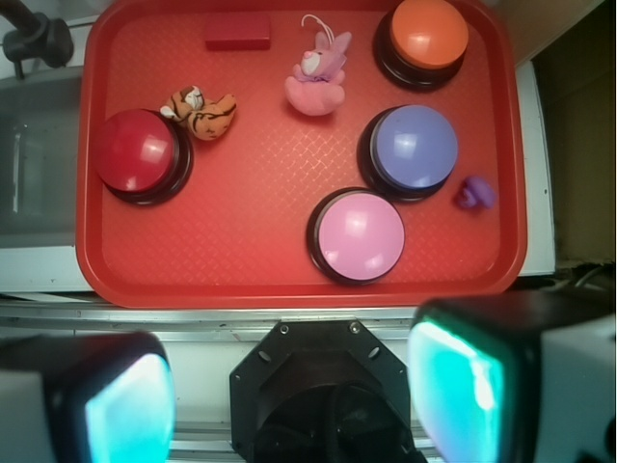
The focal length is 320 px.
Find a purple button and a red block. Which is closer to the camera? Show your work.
Purple button: at (415, 147), depth: about 26.3 cm
Red block: at (237, 30), depth: about 29.4 cm
Comparison: 26.3 < 29.4
Answer: purple button
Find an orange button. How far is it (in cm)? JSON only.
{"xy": [428, 32], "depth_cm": 26.6}
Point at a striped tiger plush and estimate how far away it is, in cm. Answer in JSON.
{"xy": [201, 111], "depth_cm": 27.7}
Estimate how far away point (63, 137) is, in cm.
29.6
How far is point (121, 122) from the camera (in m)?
0.27
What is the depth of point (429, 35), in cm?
26.7
